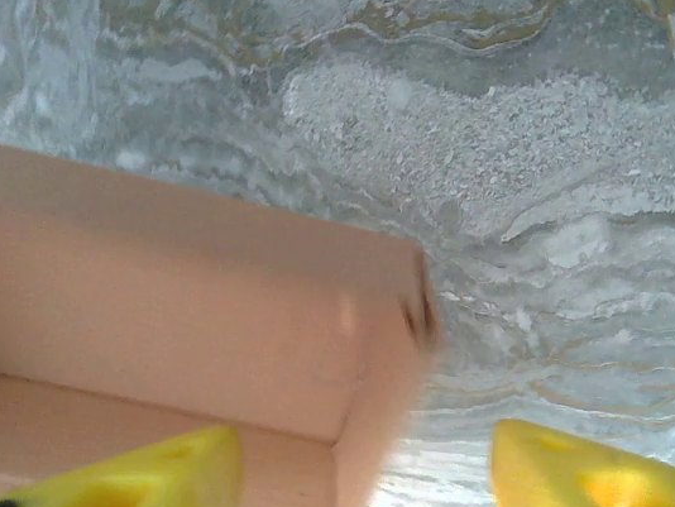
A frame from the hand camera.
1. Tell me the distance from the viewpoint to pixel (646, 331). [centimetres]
approx. 16.8 centimetres
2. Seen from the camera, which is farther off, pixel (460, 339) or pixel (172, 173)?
pixel (172, 173)
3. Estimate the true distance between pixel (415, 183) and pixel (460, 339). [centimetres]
approx. 7.0 centimetres
